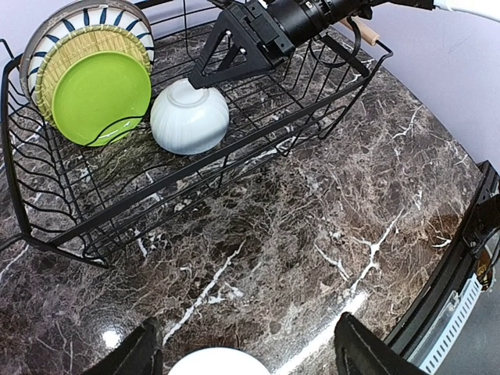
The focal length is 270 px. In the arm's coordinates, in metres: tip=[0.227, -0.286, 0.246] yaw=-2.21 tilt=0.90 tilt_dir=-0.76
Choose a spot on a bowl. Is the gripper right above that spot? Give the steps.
Bowl: at (190, 117)
Where the gripper would land: (220, 320)
Gap right in the picture ≈ -0.049 m
Gap up in the picture ≈ 0.239 m
Picture right, in the arm's axes = (cos(yaw), sin(yaw)) = (cos(-2.21), sin(-2.21)) = (-0.597, -0.803)
Picture up, in the arm's axes = (-sin(yaw), cos(yaw)) = (0.803, -0.597)
Move = gap right × picture right + gap up × picture up = -0.049 × (-0.597, -0.803) + 0.239 × (0.803, -0.597) = (0.221, -0.103) m
Goal = tip + move = (0.227, -0.286) + (0.221, -0.103) = (0.448, -0.389) m
Length of the move = √(0.221² + (-0.103)²) = 0.244 m
Lined up (within 0.02 m)? 0.244 ≥ 0.02, so no
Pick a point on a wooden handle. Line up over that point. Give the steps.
Wooden handle: at (370, 37)
Where the gripper would land: (220, 320)
Gap right in the picture ≈ 0.169 m
Gap up in the picture ≈ 0.307 m
Picture right, in the arm's axes = (cos(yaw), sin(yaw)) = (cos(-2.21), sin(-2.21)) = (-0.597, -0.803)
Picture up, in the arm's axes = (-sin(yaw), cos(yaw)) = (0.803, -0.597)
Move = gap right × picture right + gap up × picture up = 0.169 × (-0.597, -0.803) + 0.307 × (0.803, -0.597) = (0.146, -0.319) m
Goal = tip + move = (0.227, -0.286) + (0.146, -0.319) = (0.373, -0.605) m
Length of the move = √(0.146² + (-0.319)²) = 0.351 m
Lined up before moving (within 0.02 m)? 0.351 ≥ 0.02, so no
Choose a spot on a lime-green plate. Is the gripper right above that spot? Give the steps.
Lime-green plate: at (105, 89)
Where the gripper would land: (220, 320)
Gap right in the picture ≈ -0.179 m
Gap up in the picture ≈ 0.281 m
Picture right, in the arm's axes = (cos(yaw), sin(yaw)) = (cos(-2.21), sin(-2.21)) = (-0.597, -0.803)
Picture up, in the arm's axes = (-sin(yaw), cos(yaw)) = (0.803, -0.597)
Move = gap right × picture right + gap up × picture up = -0.179 × (-0.597, -0.803) + 0.281 × (0.803, -0.597) = (0.333, -0.024) m
Goal = tip + move = (0.227, -0.286) + (0.333, -0.024) = (0.560, -0.310) m
Length of the move = √(0.333² + (-0.024)²) = 0.334 m
Lined up (within 0.02 m)? 0.334 ≥ 0.02, so no
